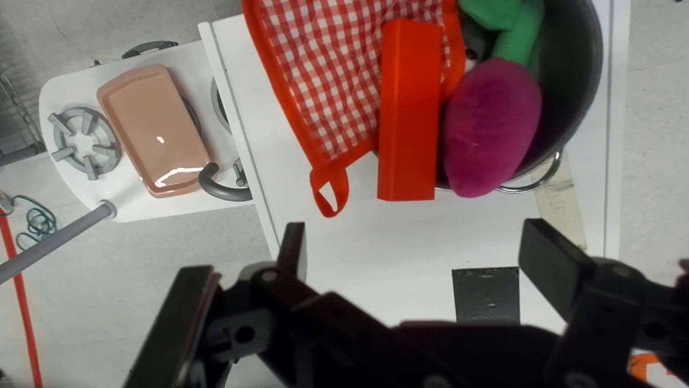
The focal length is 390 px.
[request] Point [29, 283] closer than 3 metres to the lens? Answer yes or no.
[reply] yes
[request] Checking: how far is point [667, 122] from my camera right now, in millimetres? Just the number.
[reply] 958
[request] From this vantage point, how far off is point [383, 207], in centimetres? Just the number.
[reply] 29.5
